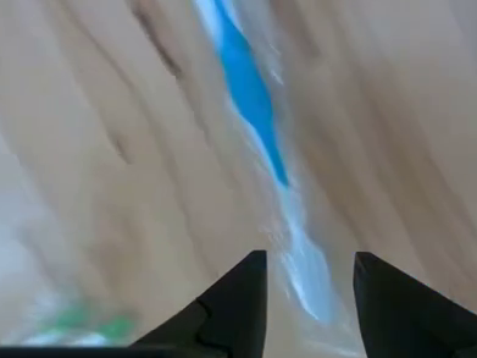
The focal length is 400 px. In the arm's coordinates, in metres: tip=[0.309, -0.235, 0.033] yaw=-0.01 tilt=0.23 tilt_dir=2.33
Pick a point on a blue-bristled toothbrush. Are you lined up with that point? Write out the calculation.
Blue-bristled toothbrush: at (304, 258)
Where the gripper would land: (320, 226)
Error right in the image: about -0.006 m
Error up in the image: about -0.013 m
Image right, in the arm's axes = (cos(yaw), sin(yaw)) = (cos(-0.01), sin(-0.01)) = (1.000, -0.010)
Image up, in the arm's axes = (-sin(yaw), cos(yaw)) = (0.010, 1.000)
Move = error right * image right + error up * image up = -0.006 * (1.000, -0.010) + (-0.013) * (0.010, 1.000) = (-0.006, -0.013) m
Target = tip + move = (0.309, -0.235) + (-0.006, -0.013) = (0.303, -0.248) m
Distance to move = sqrt((-0.006)^2 + (-0.013)^2) = 0.014 m
Lined up (within 0.02 m)? 0.014 < 0.02, so yes
